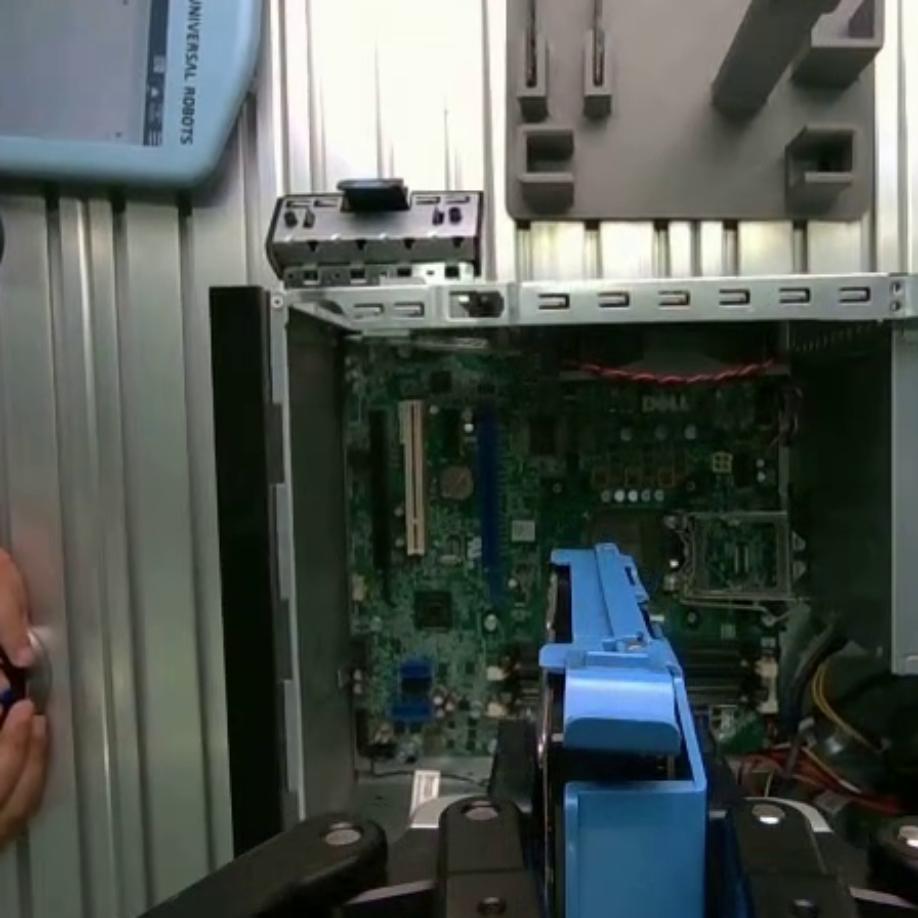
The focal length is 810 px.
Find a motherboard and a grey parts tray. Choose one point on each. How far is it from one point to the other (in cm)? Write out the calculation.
Motherboard: pixel (494, 457), depth ≈ 45.5 cm
Grey parts tray: pixel (693, 78), depth ≈ 45.4 cm
Difference in the image plane ≈ 24.1 cm
Depth difference = 45.5 − 45.4 = 0.1 cm
Distance = √(difference in the image plane² + depth difference²) = √(24.1² + 0.1²) = 24.1 cm
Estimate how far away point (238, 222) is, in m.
0.470
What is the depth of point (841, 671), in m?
0.468
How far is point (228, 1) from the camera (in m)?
0.430
